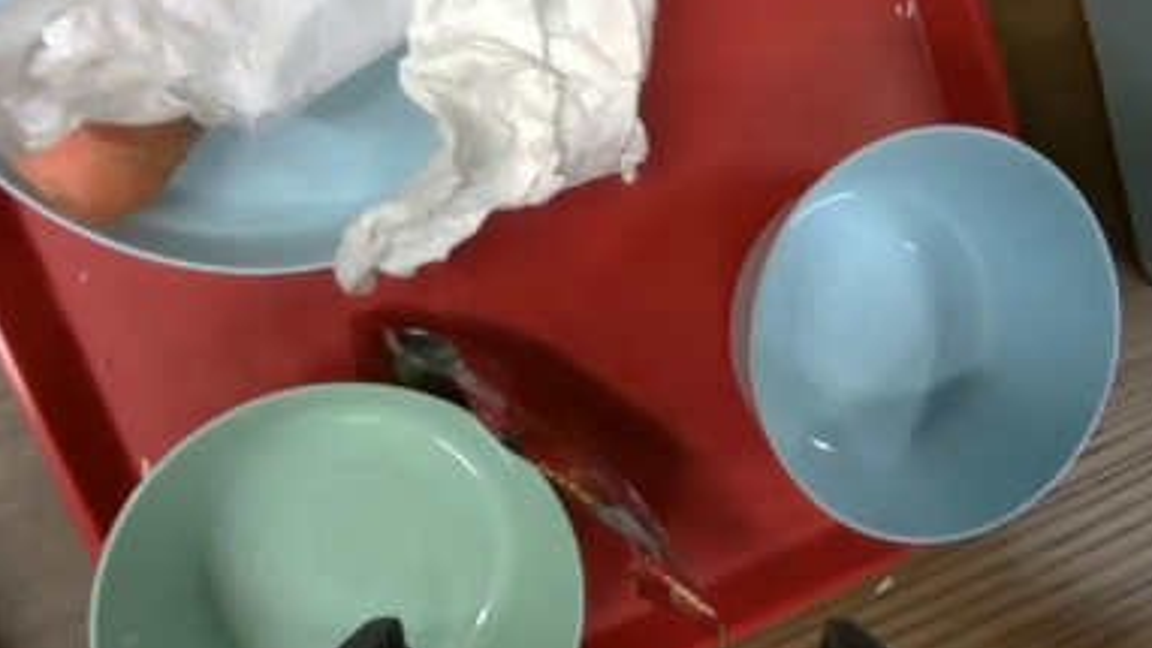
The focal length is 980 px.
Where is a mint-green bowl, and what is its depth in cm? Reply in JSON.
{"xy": [342, 507], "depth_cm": 28.3}
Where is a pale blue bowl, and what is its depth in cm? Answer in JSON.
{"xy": [927, 302], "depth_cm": 32.4}
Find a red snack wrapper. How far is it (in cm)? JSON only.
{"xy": [411, 354], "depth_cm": 26.4}
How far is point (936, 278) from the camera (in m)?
0.324
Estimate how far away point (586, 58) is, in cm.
24.6
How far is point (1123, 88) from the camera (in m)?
0.332
